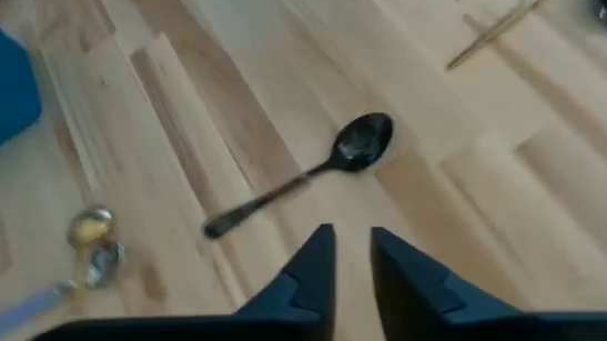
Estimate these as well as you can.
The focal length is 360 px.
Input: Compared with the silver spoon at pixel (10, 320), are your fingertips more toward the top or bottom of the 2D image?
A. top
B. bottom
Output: A.
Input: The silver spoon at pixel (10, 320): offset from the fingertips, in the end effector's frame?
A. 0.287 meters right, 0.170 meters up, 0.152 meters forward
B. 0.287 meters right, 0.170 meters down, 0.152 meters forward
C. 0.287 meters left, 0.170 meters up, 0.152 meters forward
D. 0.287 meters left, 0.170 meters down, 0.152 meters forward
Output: D.
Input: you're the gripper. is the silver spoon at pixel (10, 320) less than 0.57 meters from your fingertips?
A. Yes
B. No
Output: A.
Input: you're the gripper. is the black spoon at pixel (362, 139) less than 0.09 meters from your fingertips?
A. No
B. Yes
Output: A.
